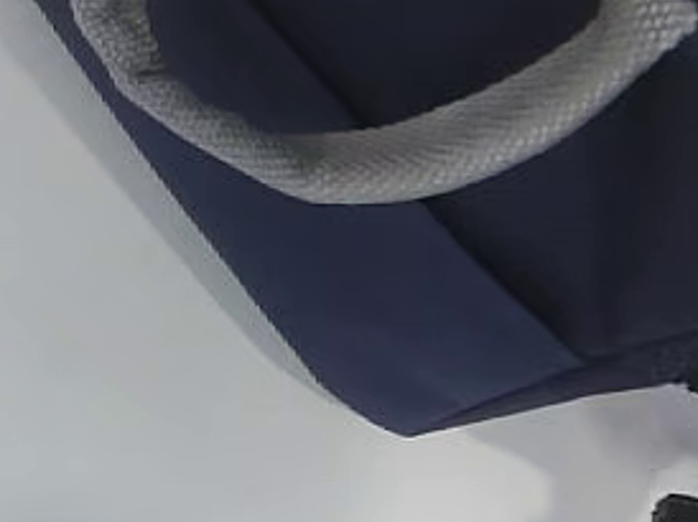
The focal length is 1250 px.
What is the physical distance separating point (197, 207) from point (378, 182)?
0.387 ft

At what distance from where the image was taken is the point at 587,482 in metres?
0.428

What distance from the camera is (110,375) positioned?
377 millimetres

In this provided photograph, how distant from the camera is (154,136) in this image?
1.171 feet

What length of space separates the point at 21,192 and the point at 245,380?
8.9 cm

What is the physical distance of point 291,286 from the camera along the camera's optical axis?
0.349 m

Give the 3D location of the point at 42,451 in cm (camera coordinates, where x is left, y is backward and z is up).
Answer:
(9.1, -36.7, -5.7)

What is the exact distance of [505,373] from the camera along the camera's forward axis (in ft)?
1.047

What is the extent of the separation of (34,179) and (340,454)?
0.128 m

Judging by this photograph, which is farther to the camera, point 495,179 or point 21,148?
point 21,148

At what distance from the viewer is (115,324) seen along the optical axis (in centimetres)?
38.1

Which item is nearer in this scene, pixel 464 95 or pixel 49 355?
pixel 464 95

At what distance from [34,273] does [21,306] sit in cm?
1.1

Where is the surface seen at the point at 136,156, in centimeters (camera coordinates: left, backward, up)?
(6.6, -39.1, 3.2)

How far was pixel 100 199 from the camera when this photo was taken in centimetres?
38.5

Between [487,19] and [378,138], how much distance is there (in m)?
0.036

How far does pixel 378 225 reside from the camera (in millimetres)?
290

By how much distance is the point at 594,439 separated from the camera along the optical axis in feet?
1.418

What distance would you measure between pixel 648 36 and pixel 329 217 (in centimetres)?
11.2

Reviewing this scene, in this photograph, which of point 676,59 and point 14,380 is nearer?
point 676,59

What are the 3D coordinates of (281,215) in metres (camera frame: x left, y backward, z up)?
(0.017, -0.317, 0.012)
